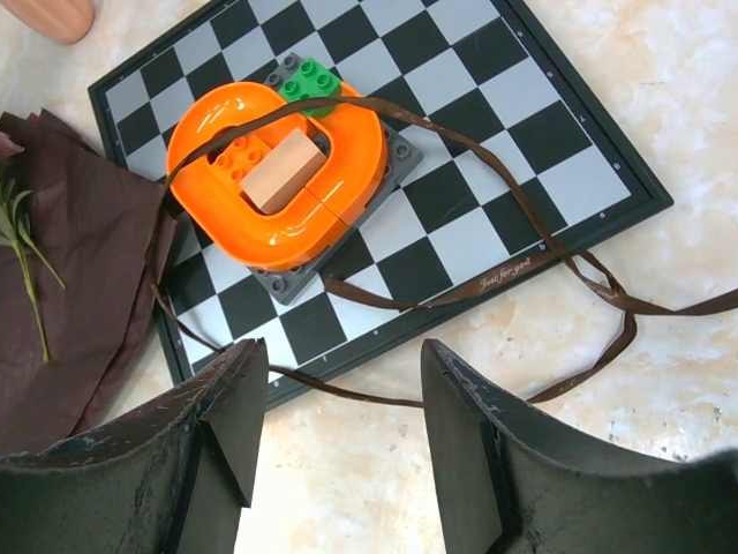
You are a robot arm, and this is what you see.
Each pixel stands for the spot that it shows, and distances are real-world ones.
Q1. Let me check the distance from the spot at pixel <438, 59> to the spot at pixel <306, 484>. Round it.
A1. Just about 0.28 metres.

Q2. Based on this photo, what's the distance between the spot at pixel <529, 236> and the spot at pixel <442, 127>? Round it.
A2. Close to 0.08 metres.

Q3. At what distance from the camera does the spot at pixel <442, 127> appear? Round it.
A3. Estimated at 0.30 metres.

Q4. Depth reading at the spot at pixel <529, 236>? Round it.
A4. Its depth is about 0.29 metres.

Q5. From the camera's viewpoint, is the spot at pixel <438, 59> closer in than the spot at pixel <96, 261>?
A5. Yes.

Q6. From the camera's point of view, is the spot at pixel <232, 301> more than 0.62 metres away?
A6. No.

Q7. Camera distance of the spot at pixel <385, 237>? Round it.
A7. That's 0.31 metres.

